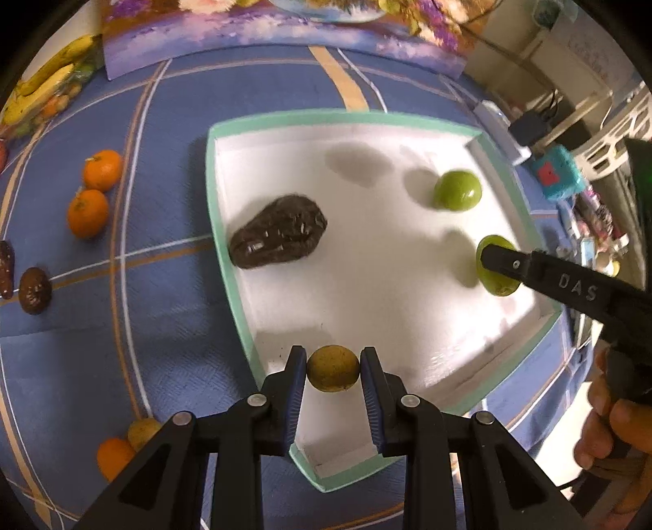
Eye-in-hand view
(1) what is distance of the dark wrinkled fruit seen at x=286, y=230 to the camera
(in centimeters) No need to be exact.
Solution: Approximately 13 centimeters.
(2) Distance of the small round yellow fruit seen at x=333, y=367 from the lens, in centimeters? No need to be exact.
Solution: Somewhere near 11 centimeters.
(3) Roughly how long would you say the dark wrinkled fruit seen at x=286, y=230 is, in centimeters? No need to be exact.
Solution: Best guess, 5 centimeters.
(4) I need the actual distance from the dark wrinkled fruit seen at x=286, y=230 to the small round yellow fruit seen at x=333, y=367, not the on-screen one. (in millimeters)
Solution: About 71 millimeters.
